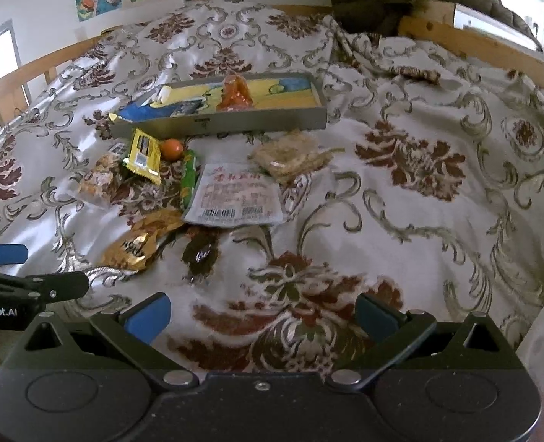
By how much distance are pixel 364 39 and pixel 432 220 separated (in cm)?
66.1

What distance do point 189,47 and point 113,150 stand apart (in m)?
0.532

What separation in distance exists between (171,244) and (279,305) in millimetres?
118

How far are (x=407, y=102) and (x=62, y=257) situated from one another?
540mm

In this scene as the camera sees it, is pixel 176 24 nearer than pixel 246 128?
No

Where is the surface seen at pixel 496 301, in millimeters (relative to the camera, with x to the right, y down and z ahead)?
(193, 67, 181)

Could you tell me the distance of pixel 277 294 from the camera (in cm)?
21.6

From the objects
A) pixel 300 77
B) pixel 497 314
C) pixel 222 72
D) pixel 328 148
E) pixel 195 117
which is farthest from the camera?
pixel 222 72

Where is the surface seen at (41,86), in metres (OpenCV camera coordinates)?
(-0.742, -0.441, 0.619)

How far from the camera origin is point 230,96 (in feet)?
1.536

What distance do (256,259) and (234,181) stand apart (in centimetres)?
12.3

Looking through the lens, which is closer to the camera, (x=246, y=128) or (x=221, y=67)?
(x=246, y=128)

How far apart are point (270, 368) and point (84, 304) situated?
14.2 centimetres

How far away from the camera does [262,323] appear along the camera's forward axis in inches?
7.04

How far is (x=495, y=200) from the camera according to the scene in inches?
11.12

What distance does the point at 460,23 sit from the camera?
18.43 inches

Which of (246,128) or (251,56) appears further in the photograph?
(251,56)

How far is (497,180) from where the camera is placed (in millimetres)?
295

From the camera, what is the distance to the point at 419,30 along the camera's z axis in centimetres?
57.3

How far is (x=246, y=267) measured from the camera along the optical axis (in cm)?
23.2

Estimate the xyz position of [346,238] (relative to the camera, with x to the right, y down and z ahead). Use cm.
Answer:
(6.7, 1.6, 25.3)

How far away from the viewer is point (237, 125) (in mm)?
409

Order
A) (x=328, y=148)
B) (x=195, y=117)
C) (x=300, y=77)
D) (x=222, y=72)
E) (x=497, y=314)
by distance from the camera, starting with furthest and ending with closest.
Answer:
1. (x=222, y=72)
2. (x=300, y=77)
3. (x=195, y=117)
4. (x=328, y=148)
5. (x=497, y=314)
